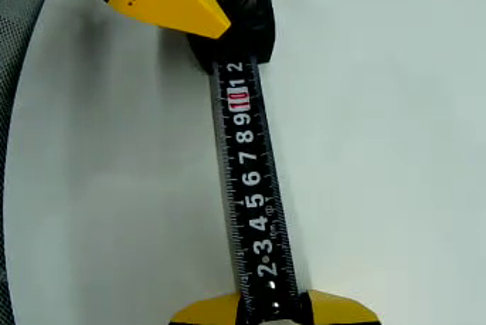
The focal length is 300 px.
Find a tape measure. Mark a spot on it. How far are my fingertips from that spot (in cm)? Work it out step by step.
Where the fingertips would meet: pixel (284, 290), depth ≈ 12.5 cm
Tape measure: pixel (254, 213), depth ≈ 12.2 cm
Ahead = object depth - fingertip depth = 12.2 - 12.5 = -0.3 cm
Right of the fingertips ≈ -1.3 cm
Down from the fingertips ≈ -3.7 cm
Straight-line distance = √(ahead² + right² + down²) = √((-0.3)² + (-1.3)² + (-3.7)²) = 3.9 cm
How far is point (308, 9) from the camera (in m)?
0.173
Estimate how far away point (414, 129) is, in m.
0.147
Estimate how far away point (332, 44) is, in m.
0.164
